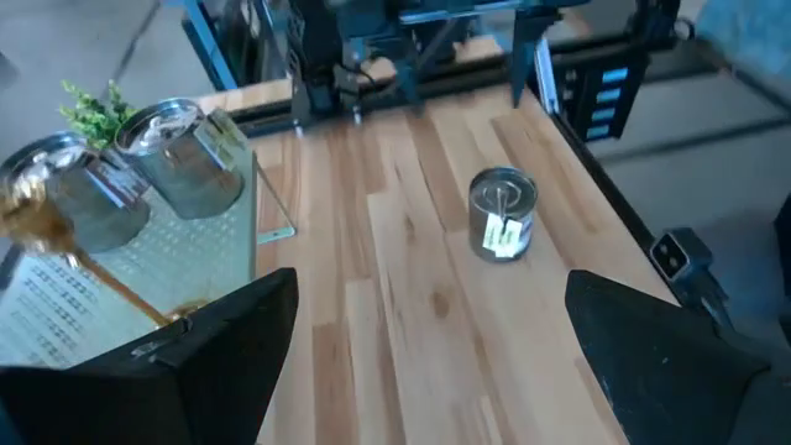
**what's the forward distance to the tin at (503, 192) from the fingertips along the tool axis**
34.2 centimetres.

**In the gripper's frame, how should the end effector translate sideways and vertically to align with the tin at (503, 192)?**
10.8 centimetres right, then 6.3 centimetres down.

